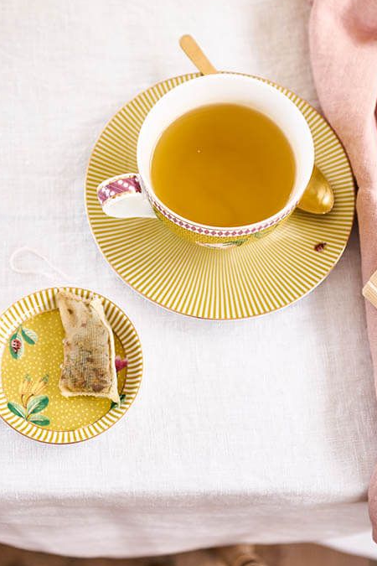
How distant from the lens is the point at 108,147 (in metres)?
0.58

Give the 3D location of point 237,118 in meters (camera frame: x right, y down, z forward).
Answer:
(0.03, -0.11, 0.55)

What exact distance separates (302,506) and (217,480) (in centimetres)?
6

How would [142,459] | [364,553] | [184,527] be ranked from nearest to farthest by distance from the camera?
[142,459]
[184,527]
[364,553]

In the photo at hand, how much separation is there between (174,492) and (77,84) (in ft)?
0.97

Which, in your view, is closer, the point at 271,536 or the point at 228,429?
the point at 228,429

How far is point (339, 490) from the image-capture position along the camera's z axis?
0.54 m

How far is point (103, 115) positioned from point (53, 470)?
0.25m

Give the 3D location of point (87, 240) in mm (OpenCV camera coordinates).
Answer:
(-70, -30, 570)

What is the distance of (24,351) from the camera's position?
0.54 meters

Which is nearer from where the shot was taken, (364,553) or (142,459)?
(142,459)

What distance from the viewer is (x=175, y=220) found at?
1.67ft

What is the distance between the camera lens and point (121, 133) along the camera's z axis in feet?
1.90

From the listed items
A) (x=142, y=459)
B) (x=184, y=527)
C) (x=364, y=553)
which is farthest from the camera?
(x=364, y=553)

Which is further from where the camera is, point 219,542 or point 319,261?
point 219,542

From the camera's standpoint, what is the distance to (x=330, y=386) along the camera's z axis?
1.80 feet

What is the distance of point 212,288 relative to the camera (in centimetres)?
54

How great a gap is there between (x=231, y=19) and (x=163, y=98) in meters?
0.14

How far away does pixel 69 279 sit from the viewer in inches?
22.0

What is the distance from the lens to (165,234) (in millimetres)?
562

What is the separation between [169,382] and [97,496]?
8 centimetres

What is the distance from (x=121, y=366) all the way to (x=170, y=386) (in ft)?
0.11

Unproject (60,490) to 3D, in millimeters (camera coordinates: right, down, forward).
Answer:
(-80, 128, 523)
